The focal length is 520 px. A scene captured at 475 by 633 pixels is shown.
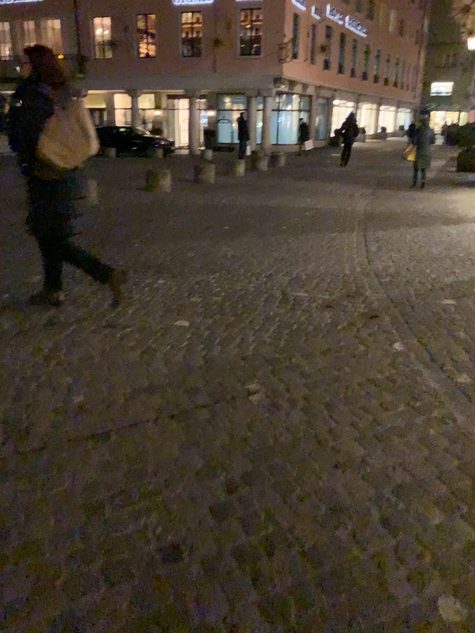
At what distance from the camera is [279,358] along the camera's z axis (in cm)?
294

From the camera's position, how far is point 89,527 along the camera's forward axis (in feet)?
5.59

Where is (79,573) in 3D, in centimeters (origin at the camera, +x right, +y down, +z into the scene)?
(-46, 77, 152)

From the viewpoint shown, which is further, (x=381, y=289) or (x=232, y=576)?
(x=381, y=289)

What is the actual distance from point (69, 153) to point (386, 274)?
2875mm

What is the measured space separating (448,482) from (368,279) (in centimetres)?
277

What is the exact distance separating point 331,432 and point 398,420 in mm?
334

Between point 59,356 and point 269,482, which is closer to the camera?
point 269,482

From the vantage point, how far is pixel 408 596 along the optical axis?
1450 mm

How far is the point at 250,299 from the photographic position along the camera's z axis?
3.95 m

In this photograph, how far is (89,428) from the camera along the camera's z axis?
226 centimetres

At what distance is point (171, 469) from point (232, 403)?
0.57 meters

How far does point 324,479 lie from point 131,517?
0.70 meters

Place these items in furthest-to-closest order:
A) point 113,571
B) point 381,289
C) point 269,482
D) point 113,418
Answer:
point 381,289, point 113,418, point 269,482, point 113,571

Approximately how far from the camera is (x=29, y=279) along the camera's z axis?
14.4 feet

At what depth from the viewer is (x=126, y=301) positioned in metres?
3.85

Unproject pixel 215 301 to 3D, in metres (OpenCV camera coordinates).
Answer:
(-0.16, -0.06, 3.88)

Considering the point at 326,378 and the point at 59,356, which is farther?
the point at 59,356

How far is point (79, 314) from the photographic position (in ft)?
11.8

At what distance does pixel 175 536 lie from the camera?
1.66 meters

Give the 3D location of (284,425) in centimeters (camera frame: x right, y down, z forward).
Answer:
(21, 50, 228)

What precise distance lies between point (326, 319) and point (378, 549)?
2065 mm

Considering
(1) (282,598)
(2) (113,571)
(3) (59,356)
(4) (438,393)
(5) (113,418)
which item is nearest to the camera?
(1) (282,598)
